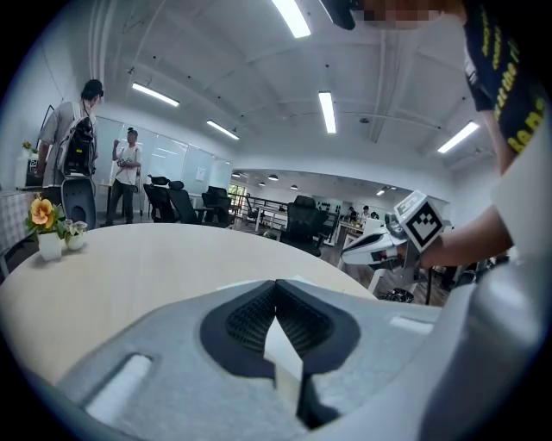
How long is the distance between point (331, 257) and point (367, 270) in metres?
0.872

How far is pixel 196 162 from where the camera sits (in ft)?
13.132

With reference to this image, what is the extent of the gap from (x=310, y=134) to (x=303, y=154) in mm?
760

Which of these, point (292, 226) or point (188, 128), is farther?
point (188, 128)

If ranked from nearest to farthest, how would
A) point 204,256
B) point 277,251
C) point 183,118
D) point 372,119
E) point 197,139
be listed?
point 204,256, point 277,251, point 372,119, point 183,118, point 197,139

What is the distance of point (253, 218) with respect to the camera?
4.384 m

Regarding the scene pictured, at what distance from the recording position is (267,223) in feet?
15.613

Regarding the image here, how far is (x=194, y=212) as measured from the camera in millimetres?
1782

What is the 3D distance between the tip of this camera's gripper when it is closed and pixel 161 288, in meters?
0.279

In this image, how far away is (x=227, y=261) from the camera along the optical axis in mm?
402

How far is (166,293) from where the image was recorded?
19.4cm

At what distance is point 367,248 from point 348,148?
440.6 cm

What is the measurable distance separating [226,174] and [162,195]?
419.2 cm

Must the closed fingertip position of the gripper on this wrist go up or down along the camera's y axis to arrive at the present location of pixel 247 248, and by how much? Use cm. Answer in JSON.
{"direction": "down", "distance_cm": 8.0}

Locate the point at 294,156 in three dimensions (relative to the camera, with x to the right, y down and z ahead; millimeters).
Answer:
(647, -2113, 4187)

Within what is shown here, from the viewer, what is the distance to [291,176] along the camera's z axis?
521.0 cm

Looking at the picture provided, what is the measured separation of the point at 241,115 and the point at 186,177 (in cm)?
286.4

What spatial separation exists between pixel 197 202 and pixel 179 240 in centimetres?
366.4

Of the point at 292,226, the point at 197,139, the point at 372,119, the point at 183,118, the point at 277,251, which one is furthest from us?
the point at 197,139

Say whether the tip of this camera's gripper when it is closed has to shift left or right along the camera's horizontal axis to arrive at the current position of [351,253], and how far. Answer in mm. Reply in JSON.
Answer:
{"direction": "right", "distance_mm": 136}

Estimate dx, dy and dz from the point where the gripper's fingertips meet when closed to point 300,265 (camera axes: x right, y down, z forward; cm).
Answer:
(8.8, 13.2, 37.1)

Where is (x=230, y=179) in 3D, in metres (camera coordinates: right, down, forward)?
(-1.958, -1.678, 5.397)

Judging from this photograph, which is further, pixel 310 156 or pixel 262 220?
pixel 262 220

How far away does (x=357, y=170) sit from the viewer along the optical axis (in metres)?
3.354

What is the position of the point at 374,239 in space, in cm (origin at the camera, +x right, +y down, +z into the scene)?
(20.8, 4.6, 23.3)

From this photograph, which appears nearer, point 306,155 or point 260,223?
point 306,155

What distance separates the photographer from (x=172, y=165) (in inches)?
131.43
